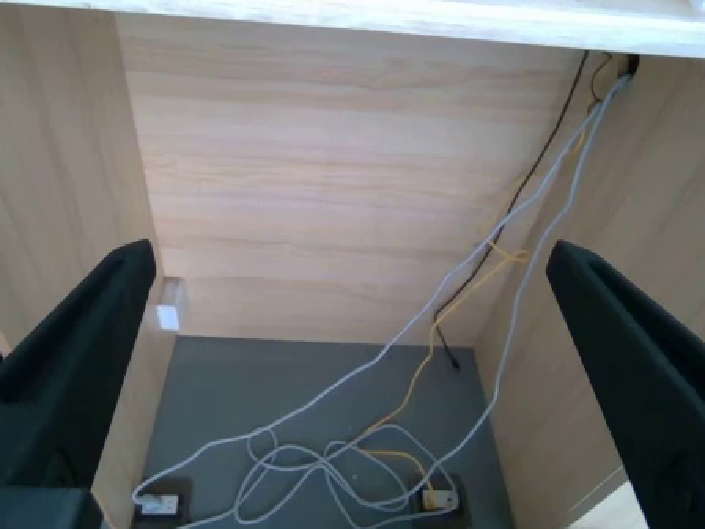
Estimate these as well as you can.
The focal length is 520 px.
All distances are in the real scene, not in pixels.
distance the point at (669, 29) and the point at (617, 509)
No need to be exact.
76 centimeters
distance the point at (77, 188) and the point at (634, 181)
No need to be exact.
75 centimeters
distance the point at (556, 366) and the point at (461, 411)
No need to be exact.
31 centimeters
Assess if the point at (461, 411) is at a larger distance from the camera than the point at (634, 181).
yes
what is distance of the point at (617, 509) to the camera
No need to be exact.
84 centimeters
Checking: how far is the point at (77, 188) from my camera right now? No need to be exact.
67 centimeters
